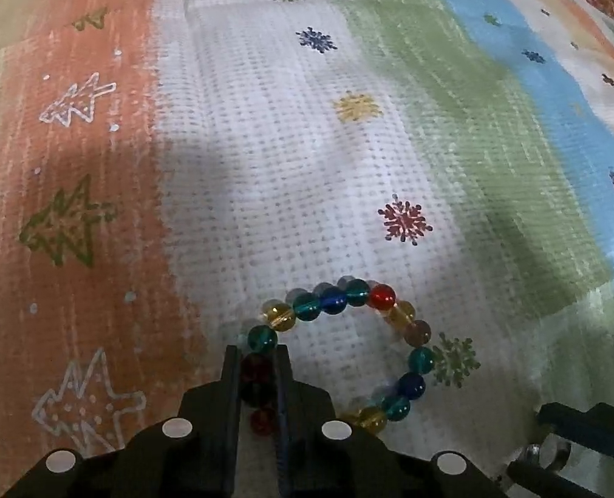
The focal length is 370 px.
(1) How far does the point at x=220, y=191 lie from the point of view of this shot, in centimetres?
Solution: roughly 13.6cm
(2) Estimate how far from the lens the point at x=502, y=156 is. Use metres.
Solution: roughly 0.176m
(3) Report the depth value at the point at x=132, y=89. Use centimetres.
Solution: roughly 15.1cm
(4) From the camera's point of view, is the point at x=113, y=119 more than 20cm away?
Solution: no
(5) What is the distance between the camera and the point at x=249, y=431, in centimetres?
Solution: roughly 10.4cm
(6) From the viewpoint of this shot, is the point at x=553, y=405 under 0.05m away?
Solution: no
